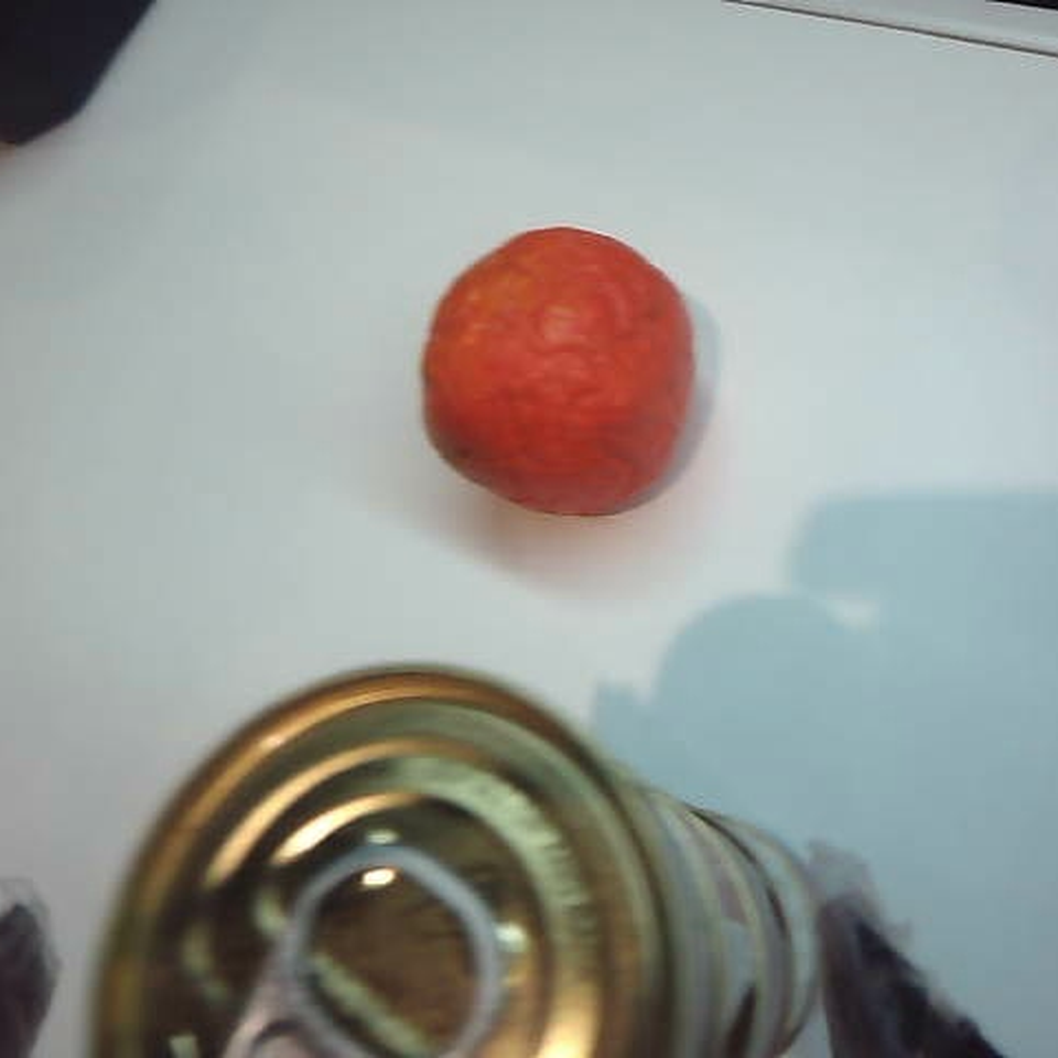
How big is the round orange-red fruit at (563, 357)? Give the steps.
Physical size ≈ 6.9 cm
Edges: (516, 500), (604, 237)
Apparent size = sqrt((604 - 516)^2 + (500 - 237)^2) = 277 px
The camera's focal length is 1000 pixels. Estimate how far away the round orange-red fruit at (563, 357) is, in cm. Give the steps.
Distance from the camera = focal length * physical size / apparent size = 1000 * 6.9 / 277 = 24.9 cm
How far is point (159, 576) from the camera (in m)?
0.35
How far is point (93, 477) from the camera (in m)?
0.38
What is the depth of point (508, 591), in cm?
29.5
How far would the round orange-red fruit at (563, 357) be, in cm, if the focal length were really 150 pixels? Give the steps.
Distance from the camera = focal length * physical size / apparent size = 150 * 6.9 / 277 = 3.7 cm
